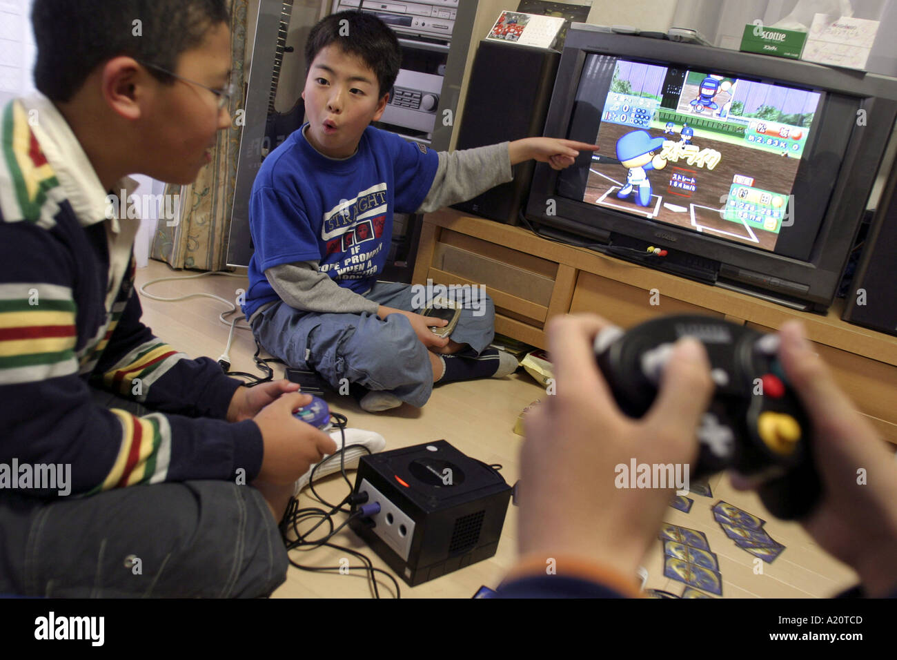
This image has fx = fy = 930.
the eyeglasses at column 217, row 92 depth value: 999 millimeters
